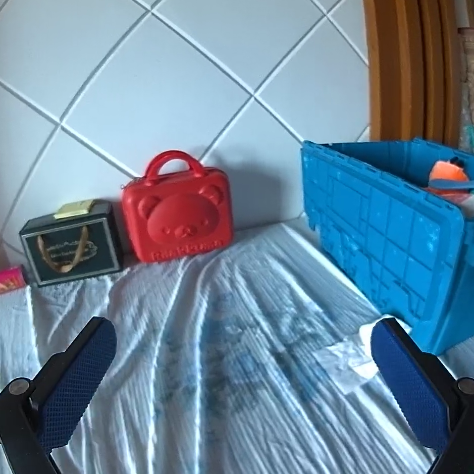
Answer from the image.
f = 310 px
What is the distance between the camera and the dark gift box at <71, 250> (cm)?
~73.9 cm
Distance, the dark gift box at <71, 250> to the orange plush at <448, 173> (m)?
~0.968 m
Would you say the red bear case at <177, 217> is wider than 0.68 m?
no
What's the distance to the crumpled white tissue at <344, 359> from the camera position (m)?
~0.487 m
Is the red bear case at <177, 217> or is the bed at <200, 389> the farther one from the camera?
the red bear case
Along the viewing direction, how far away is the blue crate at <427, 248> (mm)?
~354 mm
